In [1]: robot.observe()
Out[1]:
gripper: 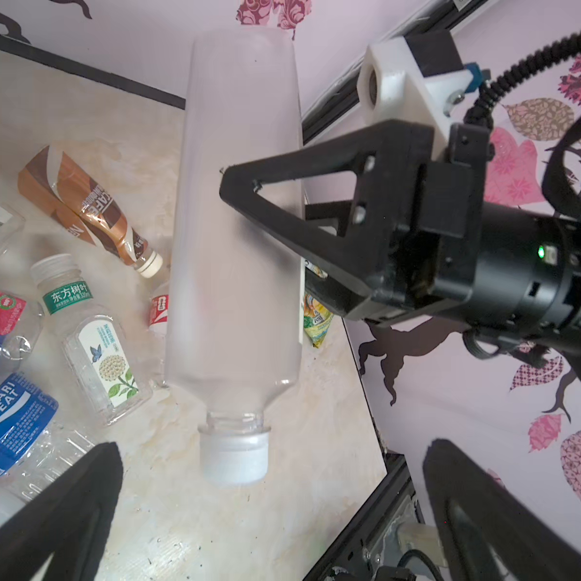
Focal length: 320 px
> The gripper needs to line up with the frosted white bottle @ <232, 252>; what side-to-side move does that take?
left 15 mm
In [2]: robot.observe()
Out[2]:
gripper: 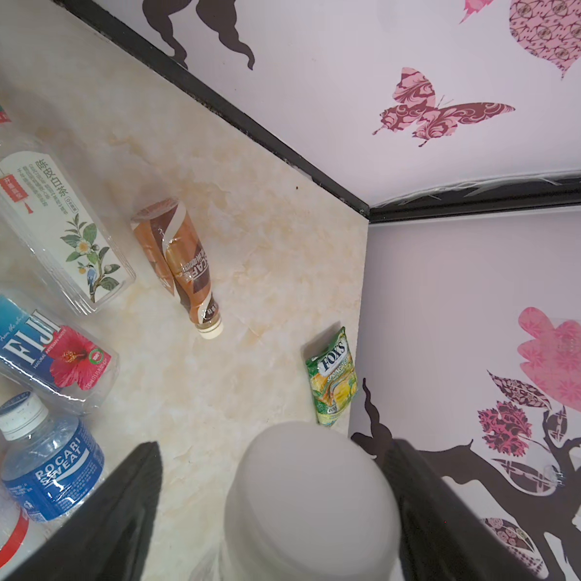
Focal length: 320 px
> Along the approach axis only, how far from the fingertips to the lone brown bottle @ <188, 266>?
253 mm
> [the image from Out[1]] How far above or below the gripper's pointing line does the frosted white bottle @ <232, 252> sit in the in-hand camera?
up 32 mm
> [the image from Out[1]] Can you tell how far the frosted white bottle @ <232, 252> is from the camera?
145 mm
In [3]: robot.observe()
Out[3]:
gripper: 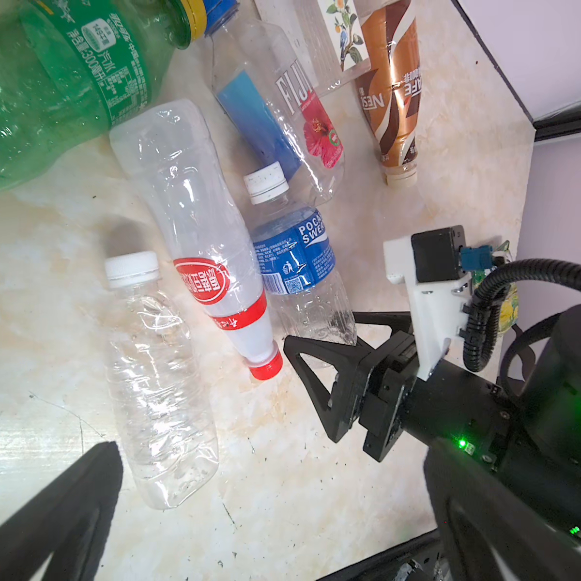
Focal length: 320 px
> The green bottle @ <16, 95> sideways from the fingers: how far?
left 113 mm
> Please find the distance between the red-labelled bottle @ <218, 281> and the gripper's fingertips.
135 mm
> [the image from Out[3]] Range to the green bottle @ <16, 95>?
146 mm
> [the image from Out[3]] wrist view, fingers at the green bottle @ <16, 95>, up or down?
up
